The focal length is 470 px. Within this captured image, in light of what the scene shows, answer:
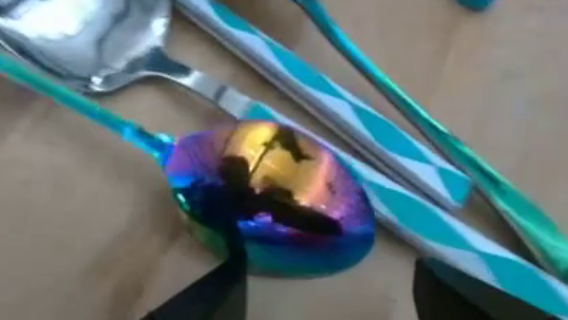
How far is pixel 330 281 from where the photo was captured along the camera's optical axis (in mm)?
116

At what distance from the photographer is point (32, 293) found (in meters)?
0.10

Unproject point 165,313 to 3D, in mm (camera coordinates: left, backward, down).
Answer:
(19, -73, 25)

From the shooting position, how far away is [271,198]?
97 mm

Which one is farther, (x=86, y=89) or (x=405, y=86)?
(x=405, y=86)

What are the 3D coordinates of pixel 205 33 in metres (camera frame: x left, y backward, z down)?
(0.022, -0.134, -0.036)

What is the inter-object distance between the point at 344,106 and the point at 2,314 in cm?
9.5

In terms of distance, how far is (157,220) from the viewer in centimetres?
11.1

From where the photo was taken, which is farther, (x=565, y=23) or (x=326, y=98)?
(x=565, y=23)

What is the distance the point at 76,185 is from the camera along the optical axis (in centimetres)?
10.9

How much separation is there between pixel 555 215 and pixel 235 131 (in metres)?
0.11

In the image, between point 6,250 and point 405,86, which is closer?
point 6,250

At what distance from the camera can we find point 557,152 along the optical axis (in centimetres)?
15.5

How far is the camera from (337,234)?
0.326 ft

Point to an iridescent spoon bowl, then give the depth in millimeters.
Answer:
(270,205), 97 millimeters

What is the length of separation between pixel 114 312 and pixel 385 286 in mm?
67

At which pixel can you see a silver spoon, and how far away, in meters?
(68,7), 0.118 meters

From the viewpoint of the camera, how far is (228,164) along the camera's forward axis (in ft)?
0.32
